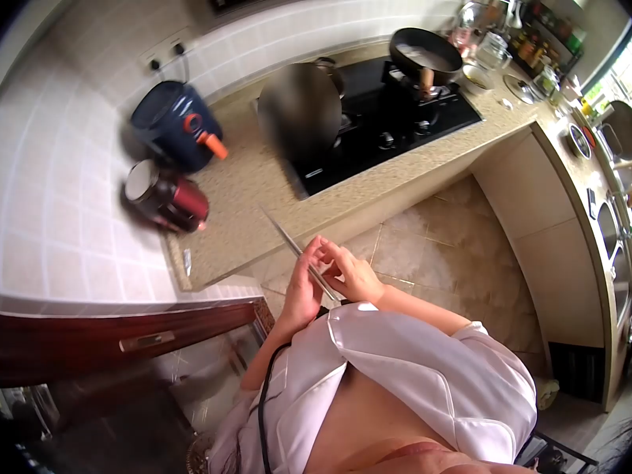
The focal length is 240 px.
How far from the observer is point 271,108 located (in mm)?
685

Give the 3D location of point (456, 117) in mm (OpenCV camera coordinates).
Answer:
(596, -508, 823)

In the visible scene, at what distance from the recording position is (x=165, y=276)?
560mm

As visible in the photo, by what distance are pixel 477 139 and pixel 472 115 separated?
0.764 ft

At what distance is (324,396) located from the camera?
0.727 feet

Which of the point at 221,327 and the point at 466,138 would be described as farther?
the point at 221,327

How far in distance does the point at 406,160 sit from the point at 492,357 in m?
0.61

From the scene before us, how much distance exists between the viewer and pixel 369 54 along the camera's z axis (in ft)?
2.56

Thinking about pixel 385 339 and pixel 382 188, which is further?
pixel 382 188

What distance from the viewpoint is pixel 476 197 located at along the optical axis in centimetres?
155.2

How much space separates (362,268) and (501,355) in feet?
0.88

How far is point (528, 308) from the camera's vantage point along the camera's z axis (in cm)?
121.1

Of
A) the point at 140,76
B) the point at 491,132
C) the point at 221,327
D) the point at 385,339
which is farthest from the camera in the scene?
the point at 221,327

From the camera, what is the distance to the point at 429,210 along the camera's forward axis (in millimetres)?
1542

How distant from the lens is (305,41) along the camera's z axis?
678mm

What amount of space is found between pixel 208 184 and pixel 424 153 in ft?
2.25

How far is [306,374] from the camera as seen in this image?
25.6 cm

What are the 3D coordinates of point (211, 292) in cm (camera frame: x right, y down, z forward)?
(-37.2, 20.0, 79.8)

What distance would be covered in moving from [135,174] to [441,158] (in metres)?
0.88

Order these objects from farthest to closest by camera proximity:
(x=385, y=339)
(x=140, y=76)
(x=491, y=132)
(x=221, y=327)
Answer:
1. (x=221, y=327)
2. (x=491, y=132)
3. (x=140, y=76)
4. (x=385, y=339)

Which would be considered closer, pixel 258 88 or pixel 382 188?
pixel 382 188

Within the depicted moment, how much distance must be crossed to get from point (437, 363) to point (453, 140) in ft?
2.46

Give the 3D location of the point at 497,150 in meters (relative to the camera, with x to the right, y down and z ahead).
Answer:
(1.133, -0.534, 1.139)
